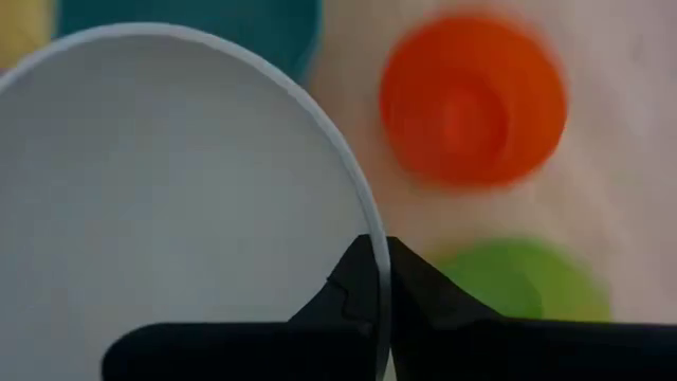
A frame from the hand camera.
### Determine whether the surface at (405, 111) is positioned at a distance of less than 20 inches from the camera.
Yes.

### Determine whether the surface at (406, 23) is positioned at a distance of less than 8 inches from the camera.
No.

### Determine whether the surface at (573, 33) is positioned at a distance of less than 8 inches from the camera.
No.

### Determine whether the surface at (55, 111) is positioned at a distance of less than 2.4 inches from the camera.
No.

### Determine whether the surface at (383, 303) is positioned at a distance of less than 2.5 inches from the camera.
No.

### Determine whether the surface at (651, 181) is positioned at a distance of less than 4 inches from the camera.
No.

